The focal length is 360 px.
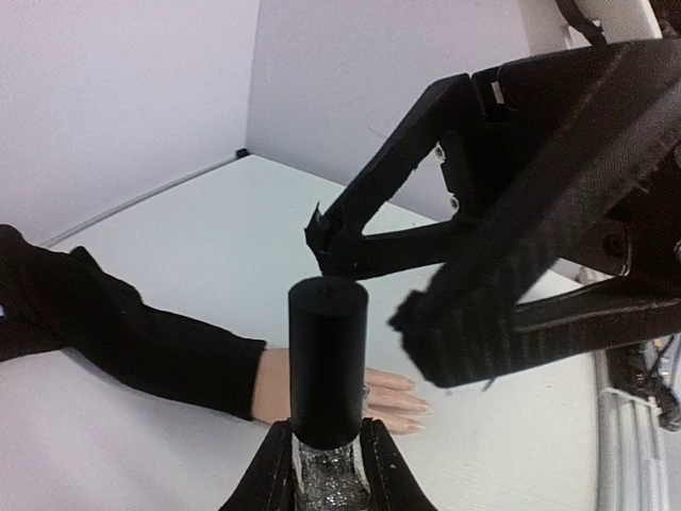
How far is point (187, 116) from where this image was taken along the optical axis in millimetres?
608

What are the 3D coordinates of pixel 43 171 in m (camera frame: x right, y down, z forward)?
(-0.408, -0.109, 0.394)

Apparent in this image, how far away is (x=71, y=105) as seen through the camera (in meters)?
0.39

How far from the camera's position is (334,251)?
3.87 inches

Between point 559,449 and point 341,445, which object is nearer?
point 341,445

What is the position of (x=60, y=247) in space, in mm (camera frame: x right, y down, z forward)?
(-376, -1, 406)

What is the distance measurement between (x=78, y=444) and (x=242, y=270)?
0.27 metres

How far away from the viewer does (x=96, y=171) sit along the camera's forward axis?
479 mm

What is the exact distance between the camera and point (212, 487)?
0.22m

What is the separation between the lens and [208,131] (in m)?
0.67

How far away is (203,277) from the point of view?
1.346ft

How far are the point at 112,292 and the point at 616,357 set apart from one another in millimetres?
588

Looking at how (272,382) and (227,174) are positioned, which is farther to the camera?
(227,174)

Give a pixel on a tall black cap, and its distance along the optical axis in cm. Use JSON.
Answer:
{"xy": [329, 362], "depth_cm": 6.6}

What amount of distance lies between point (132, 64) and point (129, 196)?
0.23 m

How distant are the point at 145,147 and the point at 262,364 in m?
0.46

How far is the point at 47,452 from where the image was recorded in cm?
19.7

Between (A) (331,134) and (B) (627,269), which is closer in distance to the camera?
(B) (627,269)
